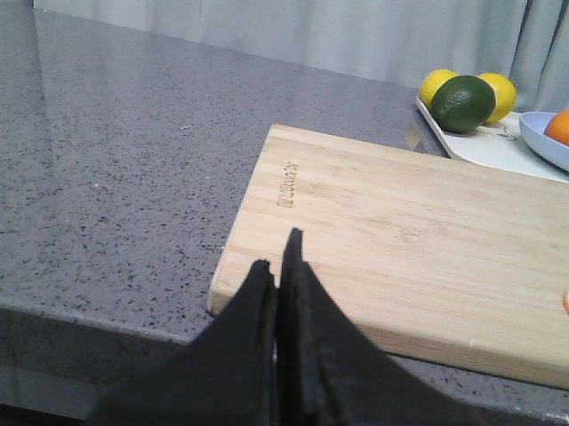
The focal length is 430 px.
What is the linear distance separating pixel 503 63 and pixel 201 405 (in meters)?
0.787

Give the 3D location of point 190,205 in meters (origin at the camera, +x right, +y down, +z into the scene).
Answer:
(-0.061, 0.008, 0.282)

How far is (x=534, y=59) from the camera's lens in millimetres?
709

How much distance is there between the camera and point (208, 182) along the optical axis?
0.315 meters

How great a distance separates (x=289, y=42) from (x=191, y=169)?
485mm

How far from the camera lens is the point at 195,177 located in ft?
1.043

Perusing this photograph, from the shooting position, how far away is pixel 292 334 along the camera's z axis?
95 mm

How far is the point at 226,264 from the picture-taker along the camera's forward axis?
0.210 meters

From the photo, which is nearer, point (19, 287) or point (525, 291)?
point (19, 287)

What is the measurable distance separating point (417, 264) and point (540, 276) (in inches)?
2.95

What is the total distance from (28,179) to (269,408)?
264 mm

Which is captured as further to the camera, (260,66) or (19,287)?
(260,66)

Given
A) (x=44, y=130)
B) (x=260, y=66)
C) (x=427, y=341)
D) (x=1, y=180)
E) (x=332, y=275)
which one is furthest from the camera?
(x=260, y=66)

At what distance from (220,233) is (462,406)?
209 millimetres

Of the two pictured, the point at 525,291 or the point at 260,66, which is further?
the point at 260,66

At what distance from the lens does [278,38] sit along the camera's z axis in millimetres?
742

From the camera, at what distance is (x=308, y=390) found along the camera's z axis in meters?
0.071

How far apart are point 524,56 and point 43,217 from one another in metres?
0.737

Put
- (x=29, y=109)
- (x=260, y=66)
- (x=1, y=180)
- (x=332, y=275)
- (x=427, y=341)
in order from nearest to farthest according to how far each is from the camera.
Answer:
(x=427, y=341) < (x=332, y=275) < (x=1, y=180) < (x=29, y=109) < (x=260, y=66)

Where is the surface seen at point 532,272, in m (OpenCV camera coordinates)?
(0.143, 0.046, 0.254)

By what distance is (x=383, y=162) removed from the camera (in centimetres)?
36.7

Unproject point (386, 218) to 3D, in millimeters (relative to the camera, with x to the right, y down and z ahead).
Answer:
(65, 16, 280)

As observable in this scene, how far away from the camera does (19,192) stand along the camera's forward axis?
262 millimetres
